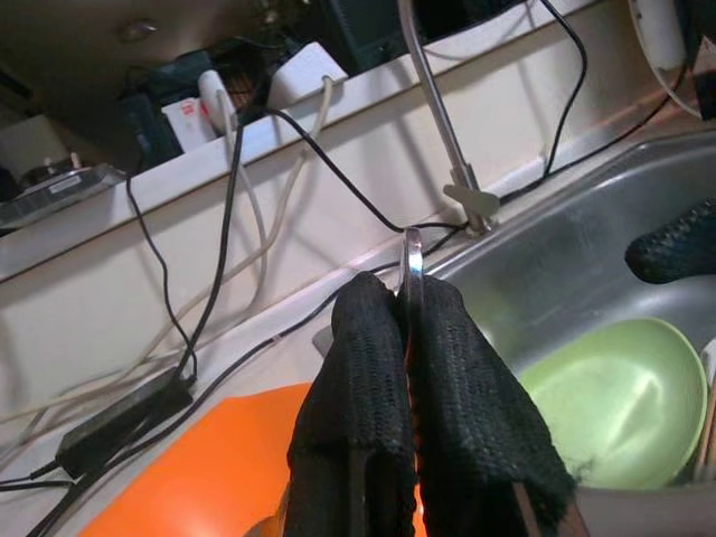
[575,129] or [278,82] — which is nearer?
[278,82]

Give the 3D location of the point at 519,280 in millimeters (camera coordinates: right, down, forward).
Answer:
(191, 15, 540)

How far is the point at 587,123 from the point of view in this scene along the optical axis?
2.222 ft

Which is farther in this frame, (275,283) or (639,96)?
(639,96)

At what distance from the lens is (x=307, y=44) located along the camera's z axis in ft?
1.647

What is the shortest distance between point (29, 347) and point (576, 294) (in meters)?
0.639

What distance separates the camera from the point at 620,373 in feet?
1.400

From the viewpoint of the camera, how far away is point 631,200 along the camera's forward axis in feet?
1.814

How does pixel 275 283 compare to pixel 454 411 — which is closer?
pixel 454 411

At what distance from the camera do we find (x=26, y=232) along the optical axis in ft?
1.461

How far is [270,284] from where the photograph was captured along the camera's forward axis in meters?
0.558

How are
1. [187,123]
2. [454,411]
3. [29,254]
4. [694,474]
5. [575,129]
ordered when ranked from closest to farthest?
1. [454,411]
2. [694,474]
3. [29,254]
4. [187,123]
5. [575,129]

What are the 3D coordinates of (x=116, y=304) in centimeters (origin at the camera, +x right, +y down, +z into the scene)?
(-27.5, 4.2, 50.6)

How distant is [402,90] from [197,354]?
405mm

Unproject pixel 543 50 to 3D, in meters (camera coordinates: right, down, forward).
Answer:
(0.261, -0.310, 0.638)

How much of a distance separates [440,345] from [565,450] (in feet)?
1.378

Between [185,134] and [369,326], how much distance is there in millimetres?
535

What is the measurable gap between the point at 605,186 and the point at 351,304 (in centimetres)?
57.3

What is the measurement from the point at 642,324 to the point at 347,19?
0.530 m

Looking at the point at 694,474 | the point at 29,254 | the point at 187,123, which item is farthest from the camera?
the point at 187,123

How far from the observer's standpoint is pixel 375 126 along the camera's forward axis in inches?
22.71

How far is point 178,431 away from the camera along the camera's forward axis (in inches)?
17.29

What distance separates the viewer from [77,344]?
499 mm
